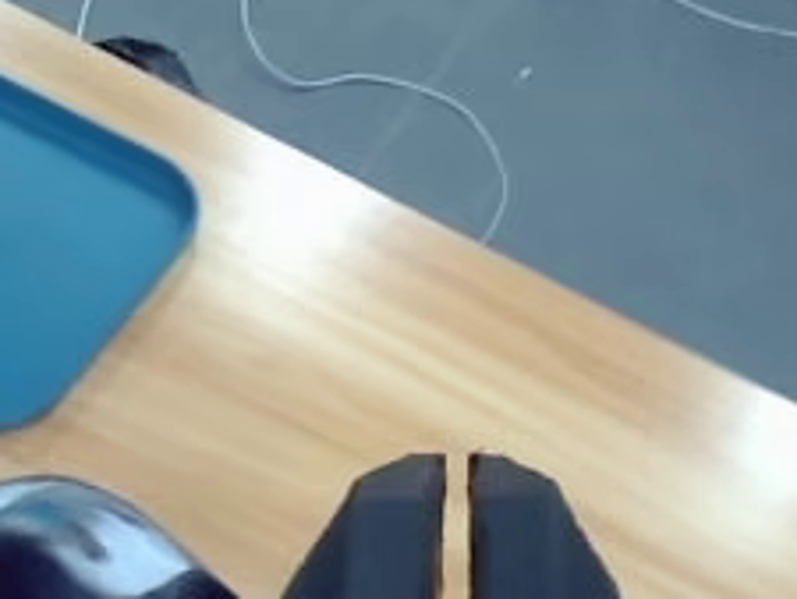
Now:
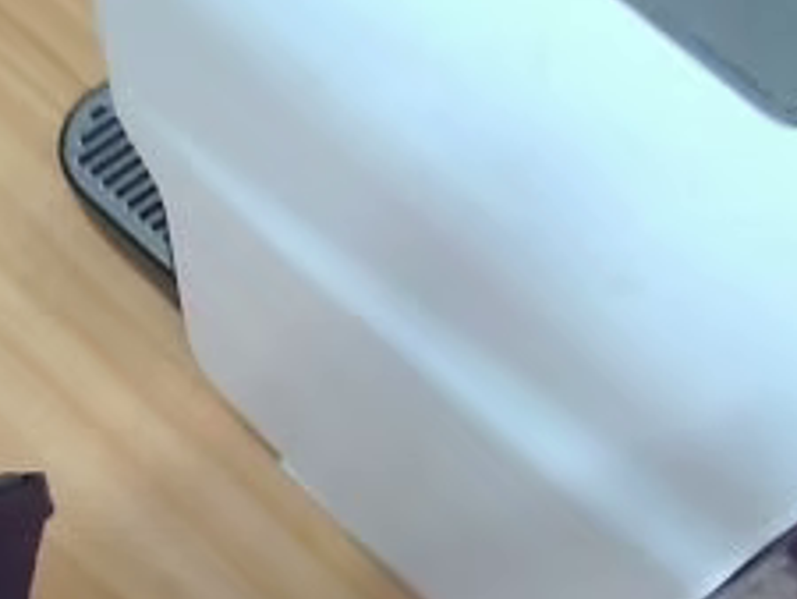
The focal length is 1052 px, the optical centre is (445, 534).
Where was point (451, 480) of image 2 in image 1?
out of view
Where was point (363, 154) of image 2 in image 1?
out of view
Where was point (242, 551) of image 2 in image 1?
out of view
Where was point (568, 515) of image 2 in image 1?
out of view
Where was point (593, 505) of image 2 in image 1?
out of view
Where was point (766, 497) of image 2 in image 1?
out of view
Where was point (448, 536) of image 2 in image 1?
out of view
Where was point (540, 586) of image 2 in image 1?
out of view
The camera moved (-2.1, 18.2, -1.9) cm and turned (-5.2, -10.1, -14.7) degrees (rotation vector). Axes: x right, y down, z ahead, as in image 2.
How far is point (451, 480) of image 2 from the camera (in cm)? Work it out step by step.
In image 1: out of view, so can't triangulate
Depth by eye ~ 26.7 cm
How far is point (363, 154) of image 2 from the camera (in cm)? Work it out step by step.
In image 1: out of view, so can't triangulate
Depth by eye ~ 19.9 cm
